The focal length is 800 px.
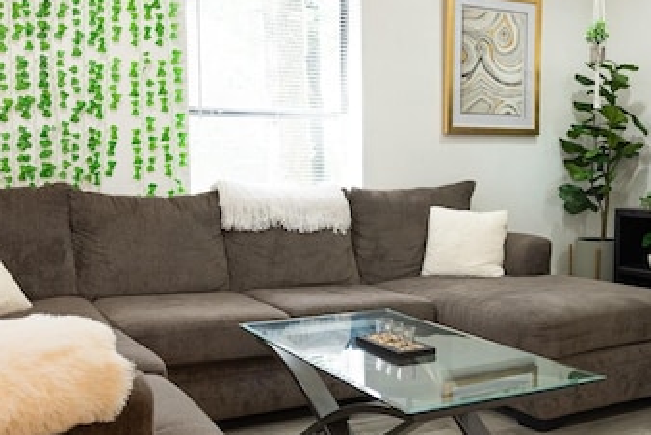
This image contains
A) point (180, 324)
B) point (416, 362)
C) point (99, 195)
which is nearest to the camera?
point (416, 362)

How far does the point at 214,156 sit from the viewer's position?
430cm

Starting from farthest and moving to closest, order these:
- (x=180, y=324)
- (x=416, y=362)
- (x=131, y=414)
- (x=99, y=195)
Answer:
(x=99, y=195)
(x=180, y=324)
(x=416, y=362)
(x=131, y=414)

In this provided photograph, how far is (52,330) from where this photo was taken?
5.20 ft

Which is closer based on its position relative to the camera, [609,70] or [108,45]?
[108,45]

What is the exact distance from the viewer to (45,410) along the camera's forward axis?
4.68ft

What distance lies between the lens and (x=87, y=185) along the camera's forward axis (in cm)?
398

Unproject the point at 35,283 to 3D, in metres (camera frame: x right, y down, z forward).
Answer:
(-1.21, 0.28, 3.52)

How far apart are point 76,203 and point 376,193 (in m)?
1.52

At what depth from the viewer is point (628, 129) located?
5092mm

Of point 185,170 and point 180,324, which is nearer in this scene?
point 180,324

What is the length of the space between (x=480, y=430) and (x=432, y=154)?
2.70m

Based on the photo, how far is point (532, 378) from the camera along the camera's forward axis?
209cm

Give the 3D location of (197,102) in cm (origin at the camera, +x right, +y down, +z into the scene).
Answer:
(-65, -59, 423)

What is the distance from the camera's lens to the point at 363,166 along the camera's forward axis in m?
4.59

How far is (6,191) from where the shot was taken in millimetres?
3618

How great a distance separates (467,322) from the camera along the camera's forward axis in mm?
3491

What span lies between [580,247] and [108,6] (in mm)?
3114

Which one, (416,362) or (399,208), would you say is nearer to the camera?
(416,362)

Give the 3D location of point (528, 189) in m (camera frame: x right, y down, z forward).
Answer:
(1.32, -0.18, 5.10)

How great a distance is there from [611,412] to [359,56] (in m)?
2.38

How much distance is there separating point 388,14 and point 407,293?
1.74m

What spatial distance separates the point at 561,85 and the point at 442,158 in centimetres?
104
